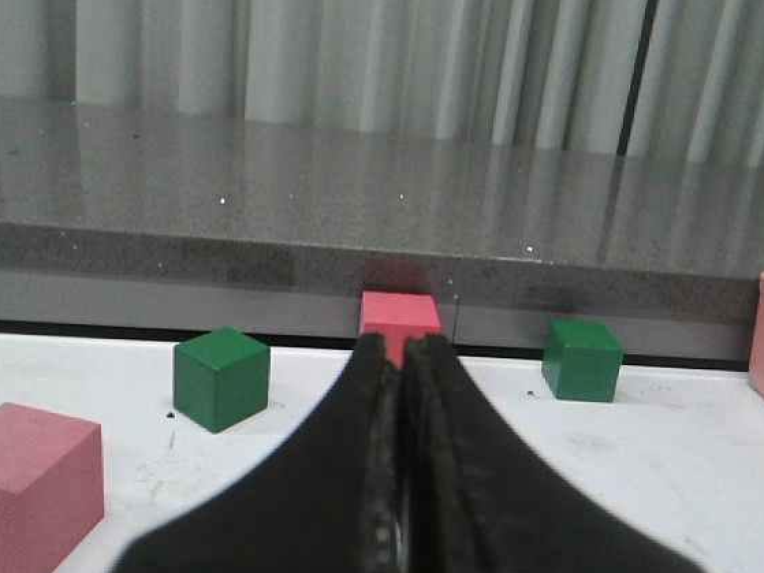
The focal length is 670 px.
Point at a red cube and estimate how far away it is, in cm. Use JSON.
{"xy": [399, 312], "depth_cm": 53.1}
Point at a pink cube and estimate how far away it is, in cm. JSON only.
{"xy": [26, 486], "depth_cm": 30.8}
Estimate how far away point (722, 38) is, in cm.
116.7
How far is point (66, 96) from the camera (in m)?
1.141
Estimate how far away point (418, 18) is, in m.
1.154
